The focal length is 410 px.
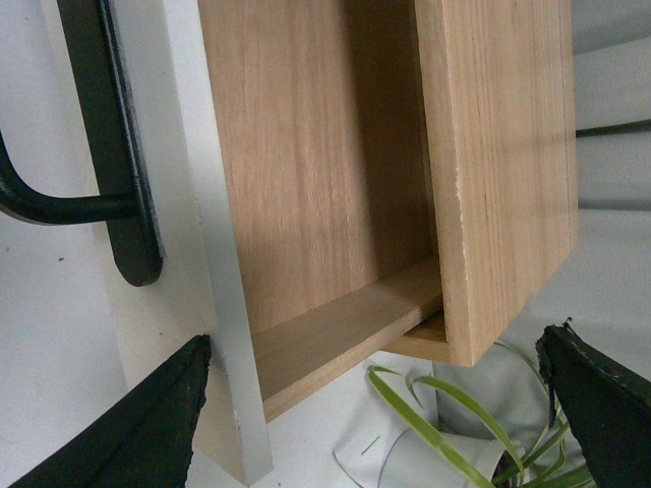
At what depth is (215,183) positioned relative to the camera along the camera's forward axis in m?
0.095

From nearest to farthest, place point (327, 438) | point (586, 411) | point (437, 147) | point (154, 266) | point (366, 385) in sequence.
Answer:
1. point (586, 411)
2. point (154, 266)
3. point (437, 147)
4. point (327, 438)
5. point (366, 385)

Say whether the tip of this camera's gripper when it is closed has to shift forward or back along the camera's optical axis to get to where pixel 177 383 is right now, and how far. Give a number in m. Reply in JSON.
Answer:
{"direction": "back", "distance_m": 0.019}

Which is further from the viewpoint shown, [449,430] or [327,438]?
[449,430]

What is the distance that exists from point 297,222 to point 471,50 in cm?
11.1

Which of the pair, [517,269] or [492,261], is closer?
[492,261]

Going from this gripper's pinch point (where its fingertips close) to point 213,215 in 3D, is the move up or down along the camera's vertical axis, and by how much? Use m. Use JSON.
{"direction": "up", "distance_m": 0.030}

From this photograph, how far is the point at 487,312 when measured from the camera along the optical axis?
0.618 feet

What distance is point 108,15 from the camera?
0.098m

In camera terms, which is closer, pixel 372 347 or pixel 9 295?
pixel 372 347

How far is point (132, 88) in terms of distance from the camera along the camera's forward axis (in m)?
0.100

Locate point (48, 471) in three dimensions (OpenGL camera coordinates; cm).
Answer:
(-4.2, -3.4, -6.1)

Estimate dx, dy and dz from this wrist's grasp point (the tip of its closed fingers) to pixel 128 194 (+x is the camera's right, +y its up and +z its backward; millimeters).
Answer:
(-60, 37, -6)

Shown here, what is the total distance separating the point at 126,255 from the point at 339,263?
0.132 metres

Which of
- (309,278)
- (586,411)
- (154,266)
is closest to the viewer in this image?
(586,411)

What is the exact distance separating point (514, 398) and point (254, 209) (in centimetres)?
45.7

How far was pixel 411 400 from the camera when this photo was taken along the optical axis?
54.9 cm

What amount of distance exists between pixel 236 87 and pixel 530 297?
0.667 ft

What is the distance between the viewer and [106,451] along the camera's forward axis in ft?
0.210

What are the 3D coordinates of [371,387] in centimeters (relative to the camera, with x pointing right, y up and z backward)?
(5.4, -16.5, -48.0)

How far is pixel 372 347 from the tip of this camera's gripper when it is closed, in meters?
0.075

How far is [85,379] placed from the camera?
250mm

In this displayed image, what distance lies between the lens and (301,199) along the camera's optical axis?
0.689 feet

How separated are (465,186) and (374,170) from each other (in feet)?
0.315

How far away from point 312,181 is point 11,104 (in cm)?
17.3

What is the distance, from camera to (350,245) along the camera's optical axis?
238mm

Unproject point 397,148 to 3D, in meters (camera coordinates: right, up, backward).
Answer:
(0.049, 0.068, -0.276)
